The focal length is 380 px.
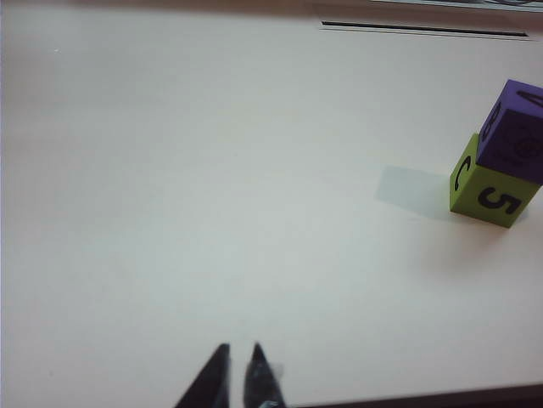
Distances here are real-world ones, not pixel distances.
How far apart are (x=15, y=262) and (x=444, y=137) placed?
0.404 metres

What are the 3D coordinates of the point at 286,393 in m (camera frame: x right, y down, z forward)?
(0.004, 0.104, 0.213)

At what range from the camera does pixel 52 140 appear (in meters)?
0.348

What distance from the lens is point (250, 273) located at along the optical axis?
268 millimetres

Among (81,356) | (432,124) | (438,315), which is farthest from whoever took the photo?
(432,124)

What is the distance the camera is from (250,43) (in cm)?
54.0

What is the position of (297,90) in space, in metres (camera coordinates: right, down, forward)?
(0.022, -0.136, 0.459)

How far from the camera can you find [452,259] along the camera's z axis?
0.295m

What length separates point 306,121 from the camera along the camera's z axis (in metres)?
0.413

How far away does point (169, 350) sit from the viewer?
224mm

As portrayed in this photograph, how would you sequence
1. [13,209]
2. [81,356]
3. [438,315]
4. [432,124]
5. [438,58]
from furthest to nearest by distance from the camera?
1. [438,58]
2. [432,124]
3. [13,209]
4. [438,315]
5. [81,356]

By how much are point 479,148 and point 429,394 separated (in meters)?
0.188

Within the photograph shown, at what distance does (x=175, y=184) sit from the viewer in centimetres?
32.4

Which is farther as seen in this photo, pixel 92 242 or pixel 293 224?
pixel 293 224

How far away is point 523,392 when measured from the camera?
0.226 meters

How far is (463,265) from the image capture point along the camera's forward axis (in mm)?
292

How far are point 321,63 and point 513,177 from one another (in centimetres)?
30.6

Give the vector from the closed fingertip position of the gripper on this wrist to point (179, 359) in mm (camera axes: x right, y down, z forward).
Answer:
(-48, 50, 126)

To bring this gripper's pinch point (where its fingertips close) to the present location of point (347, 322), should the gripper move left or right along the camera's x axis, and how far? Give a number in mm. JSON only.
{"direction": "right", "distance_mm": 53}

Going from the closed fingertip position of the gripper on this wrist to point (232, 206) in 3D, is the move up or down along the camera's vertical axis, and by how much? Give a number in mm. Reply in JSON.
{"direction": "up", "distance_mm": 36}

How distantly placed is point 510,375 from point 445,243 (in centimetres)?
10.3

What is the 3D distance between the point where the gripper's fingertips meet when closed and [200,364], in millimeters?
141

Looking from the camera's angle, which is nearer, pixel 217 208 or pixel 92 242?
pixel 92 242

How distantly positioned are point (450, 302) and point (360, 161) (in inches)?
6.19

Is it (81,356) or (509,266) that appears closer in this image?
(81,356)

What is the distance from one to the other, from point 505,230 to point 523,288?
58 mm

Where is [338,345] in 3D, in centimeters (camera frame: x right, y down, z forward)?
(3.7, 8.6, 23.6)
